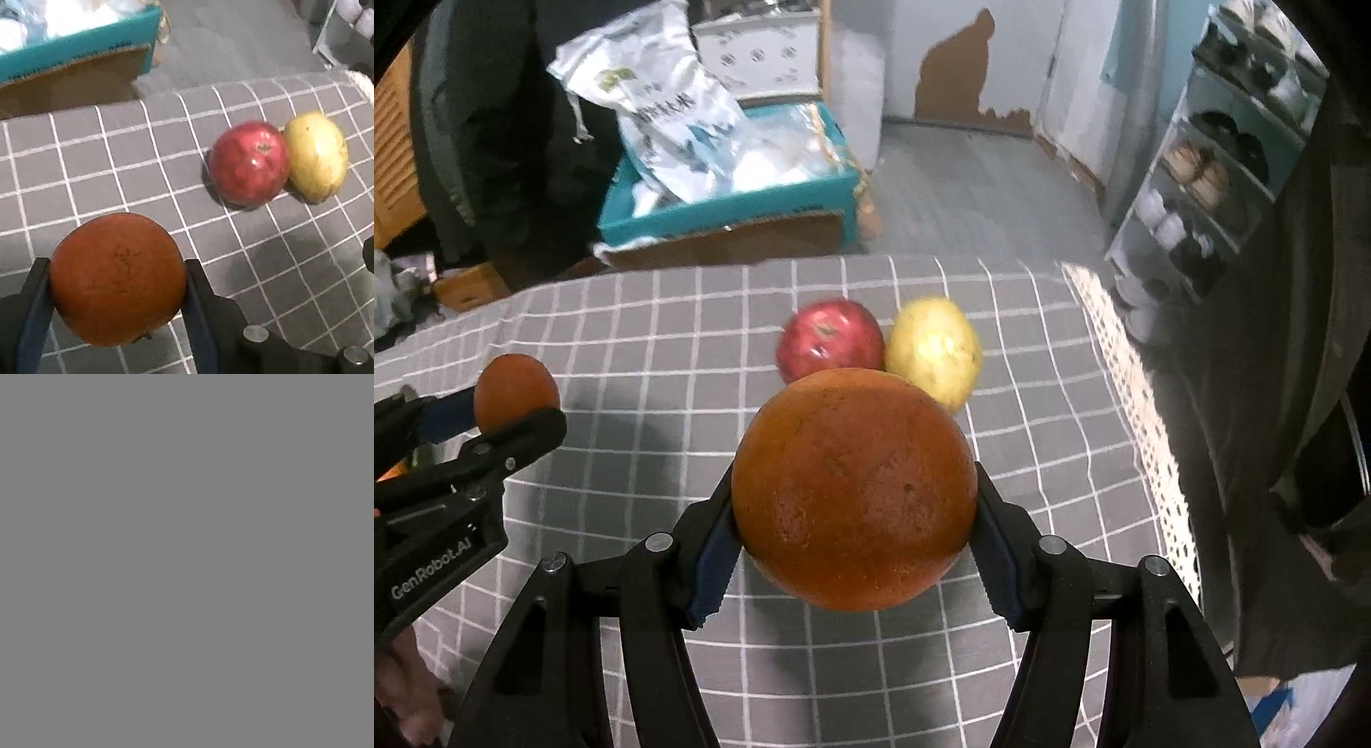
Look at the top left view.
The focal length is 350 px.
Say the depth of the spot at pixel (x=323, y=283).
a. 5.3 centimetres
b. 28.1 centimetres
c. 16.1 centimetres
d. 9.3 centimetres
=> b.
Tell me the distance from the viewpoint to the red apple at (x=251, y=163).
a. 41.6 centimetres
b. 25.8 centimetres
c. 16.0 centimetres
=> b.
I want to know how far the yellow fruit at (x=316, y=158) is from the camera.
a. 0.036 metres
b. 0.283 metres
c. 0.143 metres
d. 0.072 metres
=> b.
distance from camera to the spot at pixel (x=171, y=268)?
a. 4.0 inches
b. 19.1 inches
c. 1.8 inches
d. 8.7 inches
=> a.
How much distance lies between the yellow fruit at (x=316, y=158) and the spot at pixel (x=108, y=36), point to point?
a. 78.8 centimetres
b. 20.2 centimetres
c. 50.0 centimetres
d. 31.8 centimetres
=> d.
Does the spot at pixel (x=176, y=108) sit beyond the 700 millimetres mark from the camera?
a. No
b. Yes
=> a.
